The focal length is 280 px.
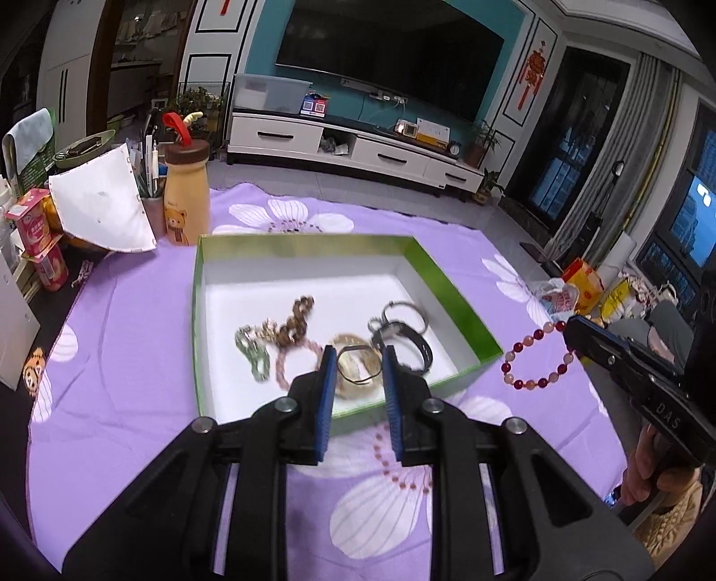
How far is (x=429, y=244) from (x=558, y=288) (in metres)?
0.81

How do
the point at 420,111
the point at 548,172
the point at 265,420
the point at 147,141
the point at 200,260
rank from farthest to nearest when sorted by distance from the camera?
the point at 548,172 → the point at 420,111 → the point at 147,141 → the point at 200,260 → the point at 265,420

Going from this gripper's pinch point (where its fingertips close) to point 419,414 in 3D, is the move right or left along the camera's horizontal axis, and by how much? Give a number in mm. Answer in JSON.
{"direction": "right", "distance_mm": 19}

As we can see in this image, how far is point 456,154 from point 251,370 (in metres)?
2.45

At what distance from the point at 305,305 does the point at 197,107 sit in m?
1.80

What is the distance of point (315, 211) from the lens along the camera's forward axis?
0.50 meters

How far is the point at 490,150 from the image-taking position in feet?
7.21

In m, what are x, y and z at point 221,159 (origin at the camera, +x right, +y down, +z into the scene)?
(-0.936, -0.853, 1.584)

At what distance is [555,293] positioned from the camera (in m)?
0.92

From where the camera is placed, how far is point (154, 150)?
11.44 inches

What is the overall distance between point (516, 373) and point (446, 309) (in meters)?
0.15

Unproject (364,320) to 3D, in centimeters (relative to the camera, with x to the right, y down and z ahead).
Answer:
(0.8, 4.4, 32.9)

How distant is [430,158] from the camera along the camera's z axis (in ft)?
6.17

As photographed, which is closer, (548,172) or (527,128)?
(527,128)

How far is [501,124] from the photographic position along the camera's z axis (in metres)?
2.01

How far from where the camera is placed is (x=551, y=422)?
10.87 inches

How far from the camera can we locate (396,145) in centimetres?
175.8

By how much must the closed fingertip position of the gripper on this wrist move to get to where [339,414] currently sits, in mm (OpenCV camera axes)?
(-11, 49, 32)

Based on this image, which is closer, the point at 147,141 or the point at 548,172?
the point at 147,141

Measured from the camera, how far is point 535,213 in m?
2.46

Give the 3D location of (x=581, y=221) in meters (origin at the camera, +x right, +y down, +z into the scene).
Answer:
(1.835, -0.514, 1.663)

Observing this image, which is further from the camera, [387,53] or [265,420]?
[387,53]

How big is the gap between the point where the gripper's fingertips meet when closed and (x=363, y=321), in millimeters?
197

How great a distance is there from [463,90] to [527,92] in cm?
80.4

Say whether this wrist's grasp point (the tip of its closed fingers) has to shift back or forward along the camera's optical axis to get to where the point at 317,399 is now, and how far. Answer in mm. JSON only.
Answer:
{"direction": "back", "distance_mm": 47}

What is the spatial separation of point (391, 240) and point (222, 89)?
6.275 ft

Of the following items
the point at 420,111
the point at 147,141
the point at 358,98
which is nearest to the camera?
the point at 147,141
